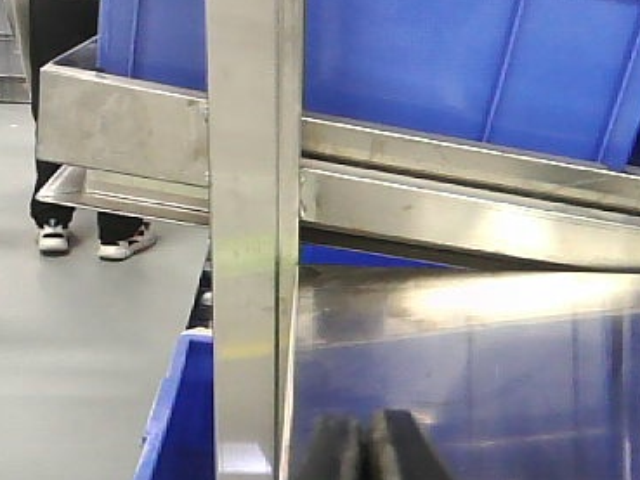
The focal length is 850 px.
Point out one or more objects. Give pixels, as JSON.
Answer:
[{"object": "person", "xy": [58, 25]}]

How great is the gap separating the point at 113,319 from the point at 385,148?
1.858m

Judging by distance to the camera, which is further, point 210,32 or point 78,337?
point 78,337

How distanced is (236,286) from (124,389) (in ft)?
4.897

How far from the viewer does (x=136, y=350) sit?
221.3 cm

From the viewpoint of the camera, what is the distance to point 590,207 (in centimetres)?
68.1

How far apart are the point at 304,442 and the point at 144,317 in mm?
2039

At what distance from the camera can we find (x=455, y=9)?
2.183 ft

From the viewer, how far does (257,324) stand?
2.098 ft

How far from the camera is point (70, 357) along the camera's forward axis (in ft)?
7.102

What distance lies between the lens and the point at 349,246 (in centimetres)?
64.8

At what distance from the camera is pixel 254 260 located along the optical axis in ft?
2.043

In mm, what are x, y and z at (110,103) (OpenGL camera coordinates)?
(-152, 99, -633)

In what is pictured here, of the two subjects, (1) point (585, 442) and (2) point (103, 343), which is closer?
(1) point (585, 442)

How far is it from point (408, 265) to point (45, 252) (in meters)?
2.390

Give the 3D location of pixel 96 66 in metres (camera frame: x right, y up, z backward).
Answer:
(-0.179, 0.139, -0.702)

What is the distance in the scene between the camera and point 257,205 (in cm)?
60.9

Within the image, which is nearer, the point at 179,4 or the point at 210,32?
the point at 210,32
